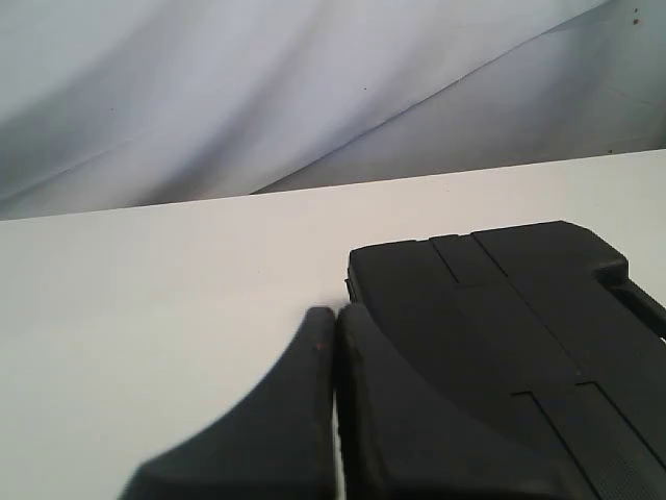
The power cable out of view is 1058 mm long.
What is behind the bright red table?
The table is white, not red, and a pale grey sheet-like backdrop is behind it.
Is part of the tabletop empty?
Yes, the left side is.
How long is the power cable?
1058 mm
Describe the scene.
A black, case-like object with grooves on its surface rests on a pale tabletop. A wrinkled, greyish sheet-like backdrop rises behind the table. The dark gripper fingers reach in from the bottom of the view.
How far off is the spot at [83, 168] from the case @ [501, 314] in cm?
Approximately 82.6 cm.
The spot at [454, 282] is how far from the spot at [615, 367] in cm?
Approximately 11.6 cm.
